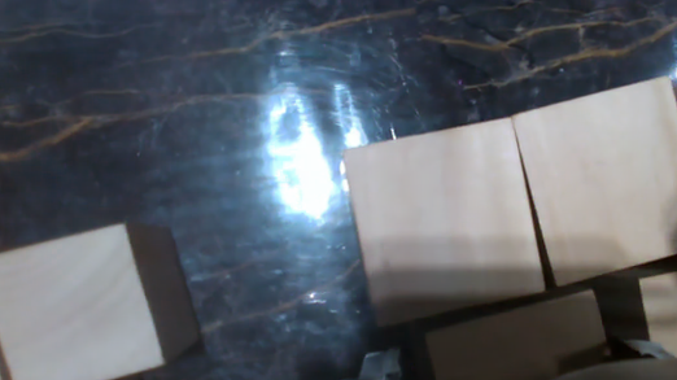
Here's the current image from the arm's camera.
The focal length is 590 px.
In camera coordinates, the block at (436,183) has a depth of 194 millimeters.
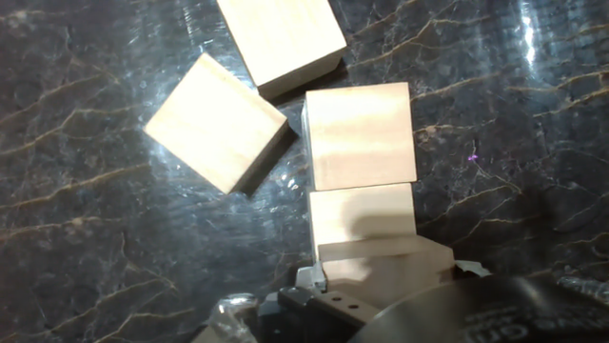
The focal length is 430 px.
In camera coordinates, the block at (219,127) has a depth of 247 millimeters.
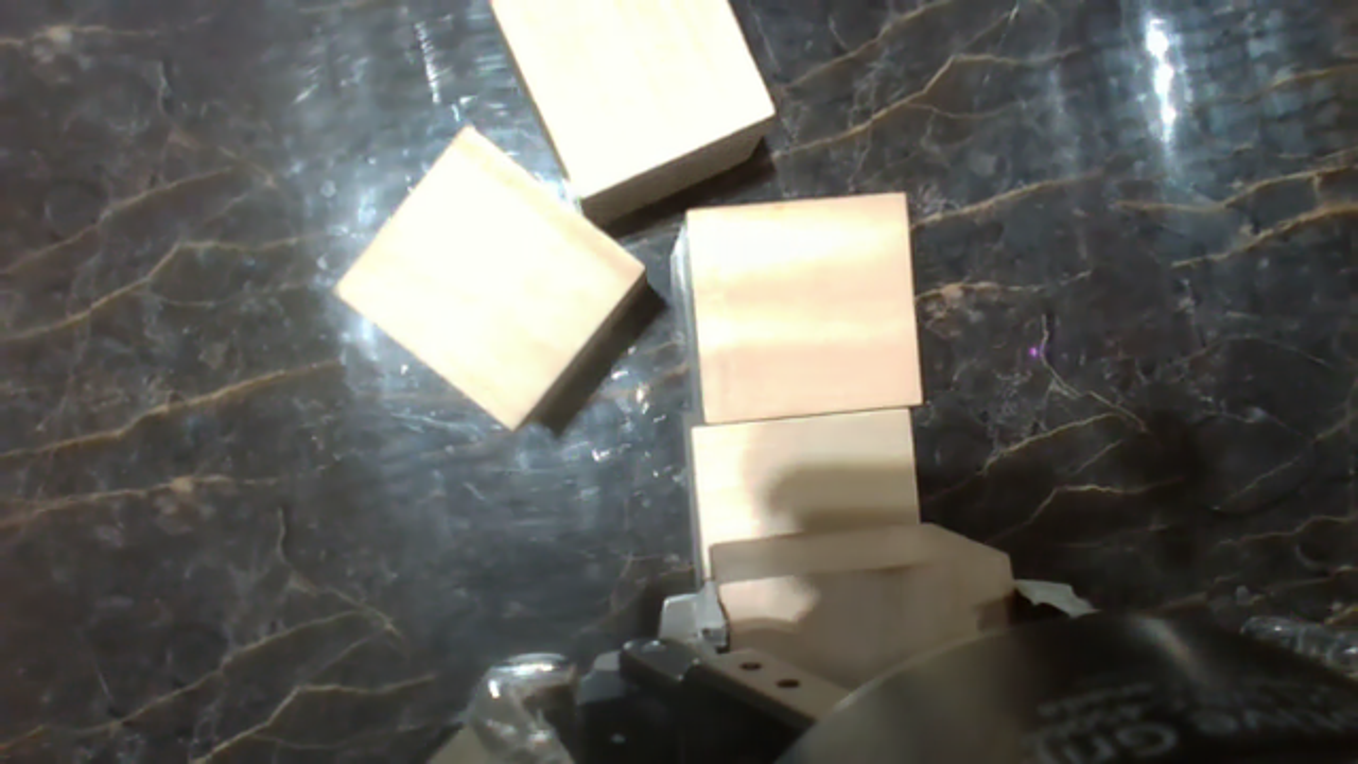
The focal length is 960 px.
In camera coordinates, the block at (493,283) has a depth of 255 millimeters.
